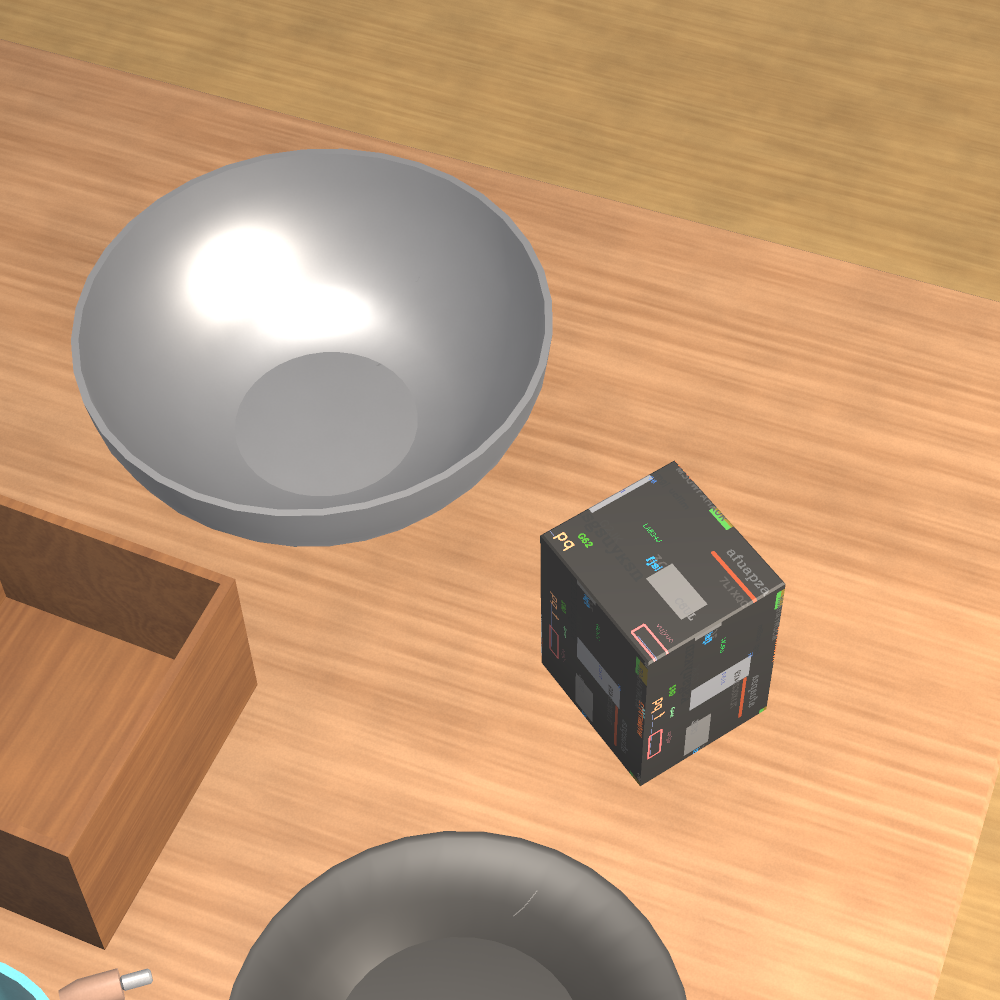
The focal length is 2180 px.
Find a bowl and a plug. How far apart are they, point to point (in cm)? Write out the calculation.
Bowl: at (313, 344), depth ≈ 94.1 cm
Plug: at (105, 985), depth ≈ 76.3 cm
Offset across the image ≈ 24.4 cm
Depth offset = 94.1 − 76.3 = 17.8 cm
Total distance = √(offset across the image² + depth offset²) = √(24.4² + 17.8²) = 30.2 cm
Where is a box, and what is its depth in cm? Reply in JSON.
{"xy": [658, 620], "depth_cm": 75.7}
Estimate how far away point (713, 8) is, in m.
2.028
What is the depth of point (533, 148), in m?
1.926
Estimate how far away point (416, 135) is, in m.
1.938
